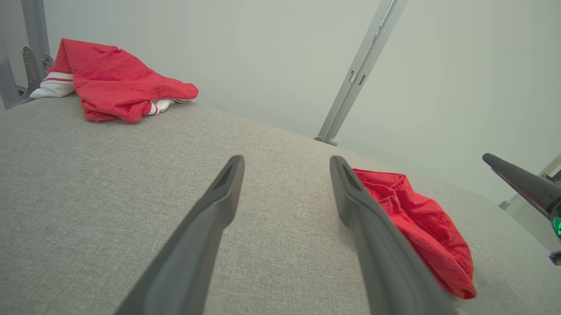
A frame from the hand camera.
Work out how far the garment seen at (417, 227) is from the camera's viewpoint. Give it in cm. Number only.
24.3

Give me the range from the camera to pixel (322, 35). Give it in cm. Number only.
65.5

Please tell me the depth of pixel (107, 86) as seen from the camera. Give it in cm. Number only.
30.7

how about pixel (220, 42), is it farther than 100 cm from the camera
No

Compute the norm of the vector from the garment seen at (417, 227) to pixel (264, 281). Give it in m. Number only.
0.182

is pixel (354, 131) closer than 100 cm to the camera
Yes

